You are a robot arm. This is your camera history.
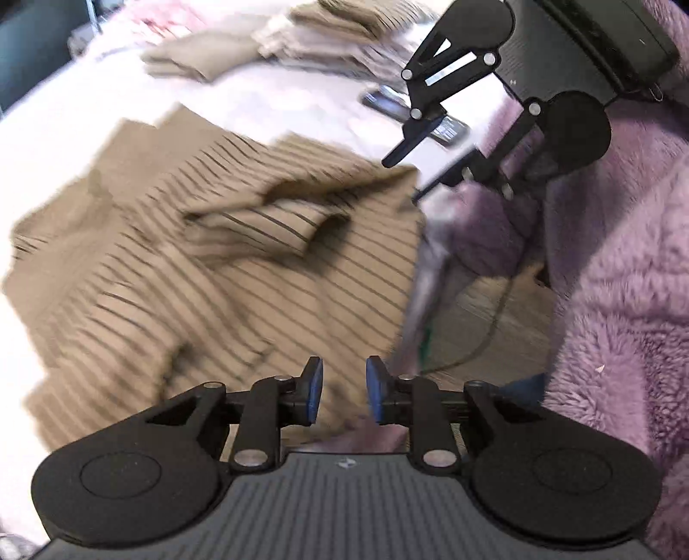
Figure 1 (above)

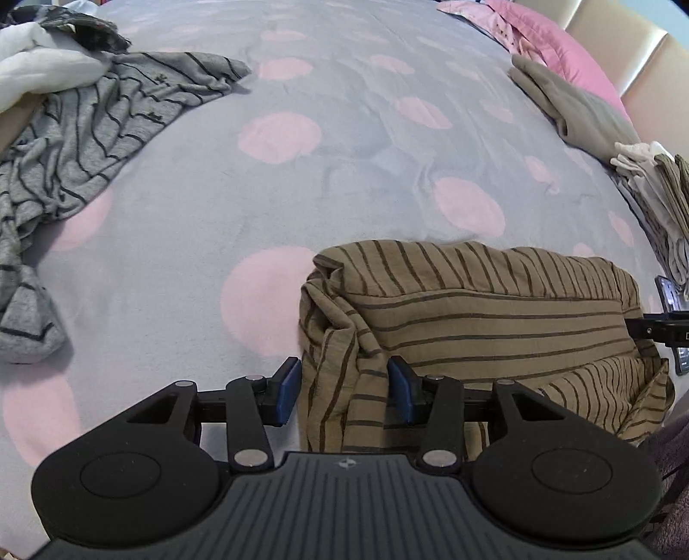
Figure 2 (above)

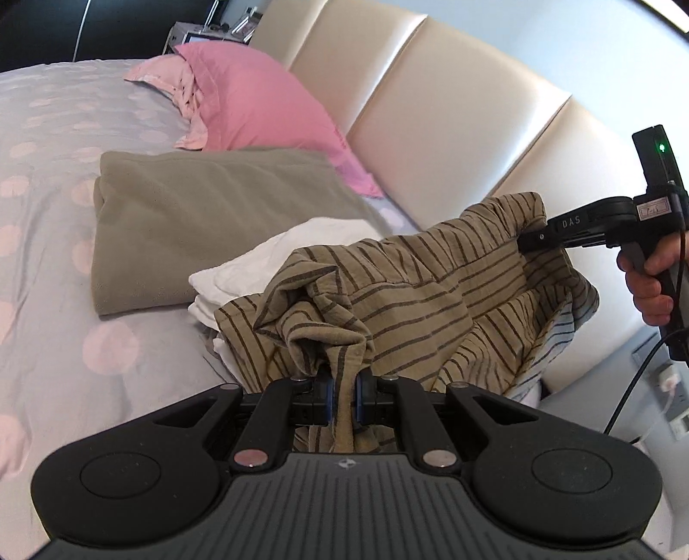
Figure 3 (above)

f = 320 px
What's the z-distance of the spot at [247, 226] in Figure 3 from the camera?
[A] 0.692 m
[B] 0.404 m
B
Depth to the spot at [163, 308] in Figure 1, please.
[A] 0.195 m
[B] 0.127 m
A
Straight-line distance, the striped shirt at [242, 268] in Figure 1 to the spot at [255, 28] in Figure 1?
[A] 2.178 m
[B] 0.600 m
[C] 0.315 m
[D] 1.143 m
B
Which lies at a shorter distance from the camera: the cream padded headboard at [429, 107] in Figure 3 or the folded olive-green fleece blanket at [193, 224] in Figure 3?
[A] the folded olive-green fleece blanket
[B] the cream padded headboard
A
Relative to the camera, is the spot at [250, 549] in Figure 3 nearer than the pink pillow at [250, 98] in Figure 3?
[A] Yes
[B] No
A
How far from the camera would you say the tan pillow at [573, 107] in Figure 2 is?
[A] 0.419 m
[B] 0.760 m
A
